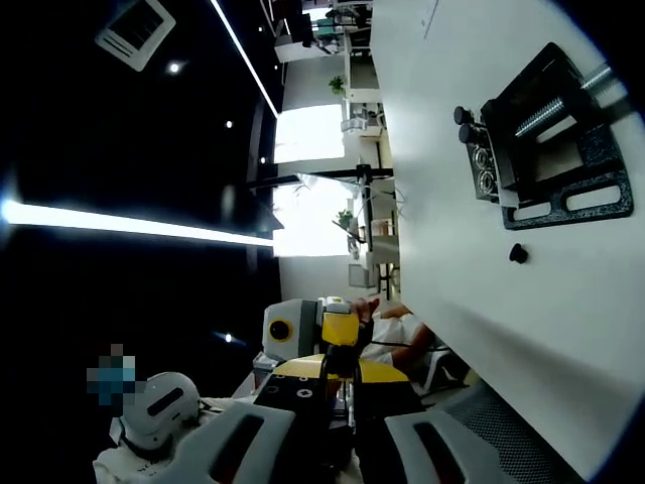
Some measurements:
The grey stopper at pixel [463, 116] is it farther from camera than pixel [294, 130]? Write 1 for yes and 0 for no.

0

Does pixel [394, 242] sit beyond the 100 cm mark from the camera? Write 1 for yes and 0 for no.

1

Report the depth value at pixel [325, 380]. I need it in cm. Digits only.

8.0

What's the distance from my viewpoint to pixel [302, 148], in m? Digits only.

4.562

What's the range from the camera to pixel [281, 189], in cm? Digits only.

454.4

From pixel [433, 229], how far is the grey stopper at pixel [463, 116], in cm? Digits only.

28.5

